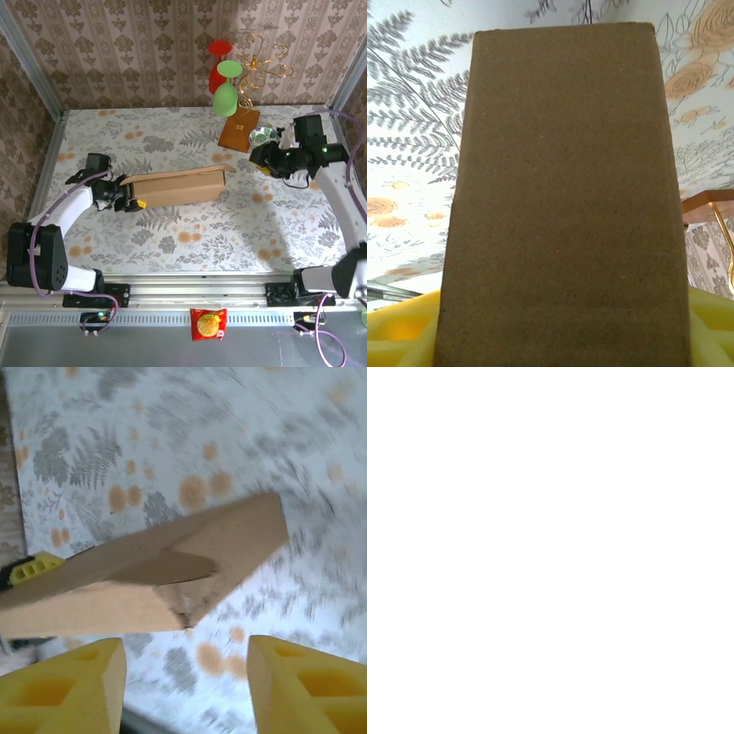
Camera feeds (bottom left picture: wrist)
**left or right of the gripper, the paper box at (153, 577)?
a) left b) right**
a)

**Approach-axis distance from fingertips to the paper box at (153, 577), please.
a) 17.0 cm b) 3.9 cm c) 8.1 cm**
c)

